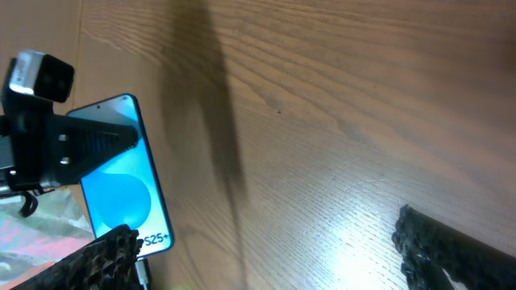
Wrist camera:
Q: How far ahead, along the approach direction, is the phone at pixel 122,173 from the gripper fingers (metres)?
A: 0.142 metres.
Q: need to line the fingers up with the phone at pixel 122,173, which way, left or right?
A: Left, as far as I can tell.
